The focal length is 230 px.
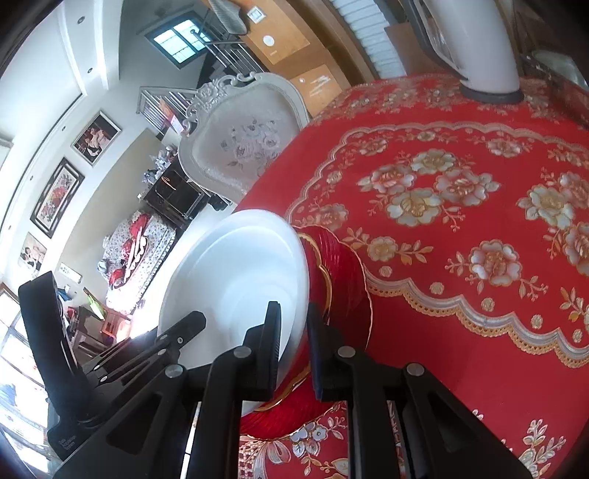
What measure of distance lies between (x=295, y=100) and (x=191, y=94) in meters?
1.823

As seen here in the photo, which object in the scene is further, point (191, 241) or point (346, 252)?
point (191, 241)

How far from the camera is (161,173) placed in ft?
9.208

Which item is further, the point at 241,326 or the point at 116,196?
the point at 116,196

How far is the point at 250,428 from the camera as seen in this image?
0.401ft

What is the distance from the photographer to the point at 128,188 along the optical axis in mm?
2947

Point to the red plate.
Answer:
(342, 280)

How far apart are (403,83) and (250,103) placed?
1.630 ft

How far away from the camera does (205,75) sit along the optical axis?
124.14 inches

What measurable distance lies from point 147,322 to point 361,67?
9.905 ft

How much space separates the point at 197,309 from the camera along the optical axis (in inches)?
7.58

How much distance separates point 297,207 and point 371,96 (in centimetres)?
36.5

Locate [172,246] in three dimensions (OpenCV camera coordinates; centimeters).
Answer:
(-170.3, -5.4, 293.0)

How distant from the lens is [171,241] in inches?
114.56

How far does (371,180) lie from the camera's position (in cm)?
26.9

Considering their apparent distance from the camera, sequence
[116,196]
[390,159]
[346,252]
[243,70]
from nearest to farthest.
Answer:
[346,252], [390,159], [243,70], [116,196]

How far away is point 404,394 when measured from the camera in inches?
2.36

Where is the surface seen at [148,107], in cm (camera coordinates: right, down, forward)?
(-218.9, -216.0, 242.7)
